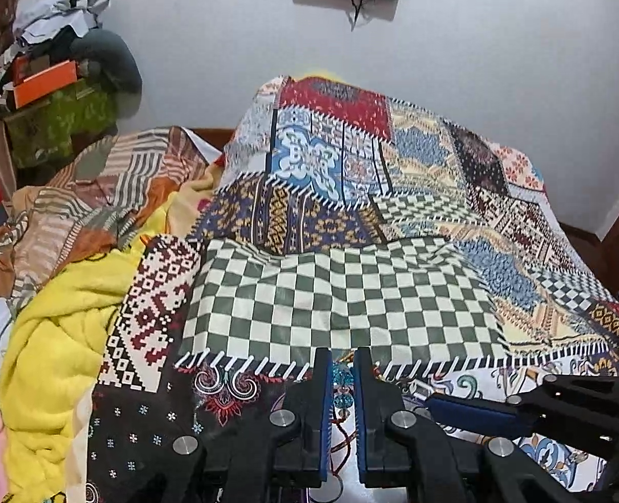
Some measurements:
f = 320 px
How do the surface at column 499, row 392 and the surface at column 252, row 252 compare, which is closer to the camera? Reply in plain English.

The surface at column 499, row 392, by the look of it.

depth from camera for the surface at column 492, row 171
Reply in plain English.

It's about 61.7 cm away.

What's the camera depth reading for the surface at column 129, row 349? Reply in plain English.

Roughly 20.4 cm from the viewpoint.

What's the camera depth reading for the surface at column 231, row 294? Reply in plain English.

I'd say 22.8 cm.

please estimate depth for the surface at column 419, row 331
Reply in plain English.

About 22.2 cm from the camera.

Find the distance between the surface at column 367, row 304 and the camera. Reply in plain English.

24.6 cm or so.

